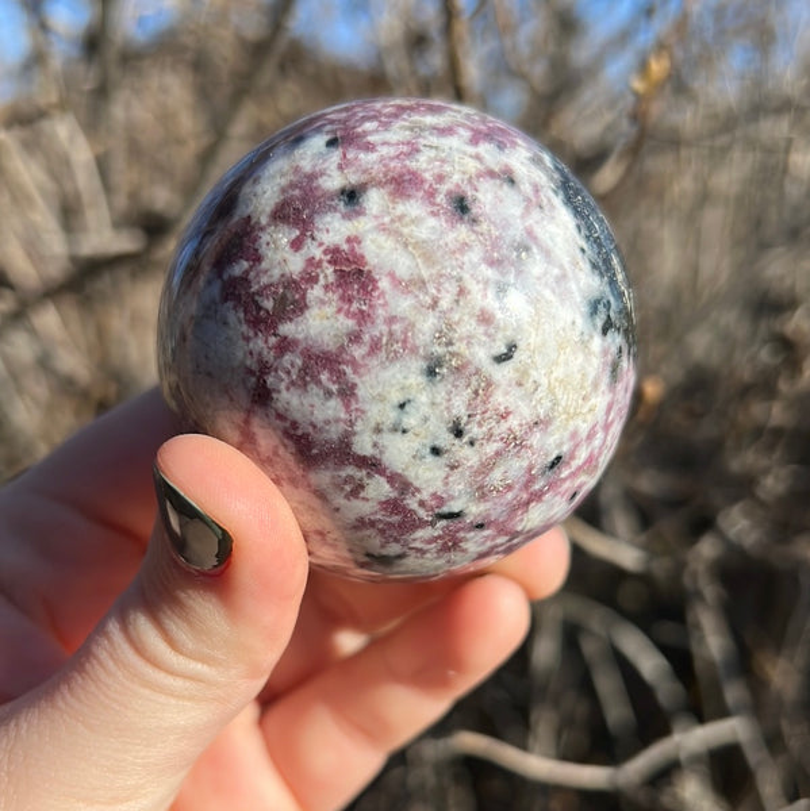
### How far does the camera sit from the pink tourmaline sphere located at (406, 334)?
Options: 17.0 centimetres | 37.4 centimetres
17.0 centimetres

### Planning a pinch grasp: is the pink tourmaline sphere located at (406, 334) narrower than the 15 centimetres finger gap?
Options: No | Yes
Yes

